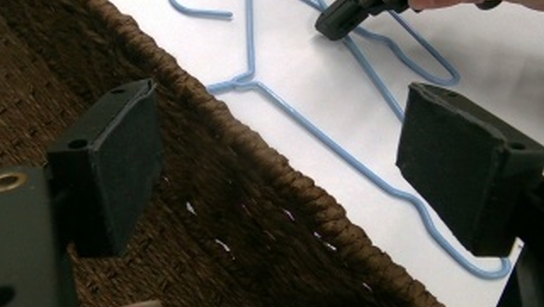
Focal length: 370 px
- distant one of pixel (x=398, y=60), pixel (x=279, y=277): pixel (x=398, y=60)
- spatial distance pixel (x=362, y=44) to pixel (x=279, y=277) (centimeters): 24.2
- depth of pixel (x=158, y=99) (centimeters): 14.4
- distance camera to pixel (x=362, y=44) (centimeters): 33.5
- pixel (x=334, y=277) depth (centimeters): 12.3
